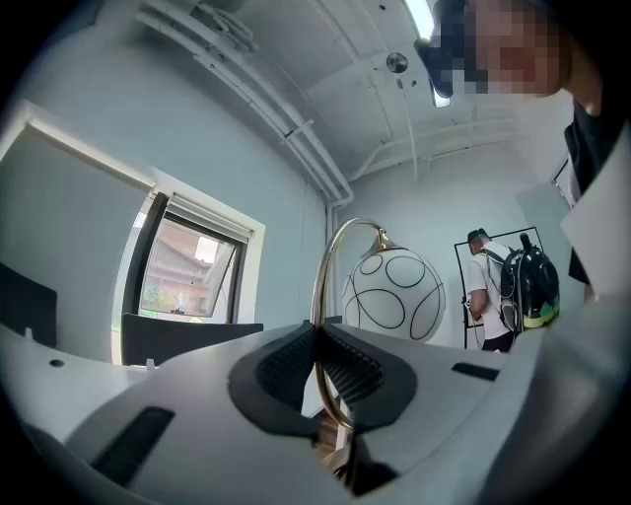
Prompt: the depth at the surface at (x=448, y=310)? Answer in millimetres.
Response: ~1364 millimetres

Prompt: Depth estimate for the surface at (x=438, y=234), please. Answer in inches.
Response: ~65.0 inches

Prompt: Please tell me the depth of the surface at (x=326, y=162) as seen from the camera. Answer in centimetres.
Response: ~165.3 centimetres

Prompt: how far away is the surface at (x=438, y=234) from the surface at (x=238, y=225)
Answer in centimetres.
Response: ~232.5 centimetres

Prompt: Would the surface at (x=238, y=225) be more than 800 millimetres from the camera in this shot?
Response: yes

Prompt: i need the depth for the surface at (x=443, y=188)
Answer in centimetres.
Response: ~172.9 centimetres

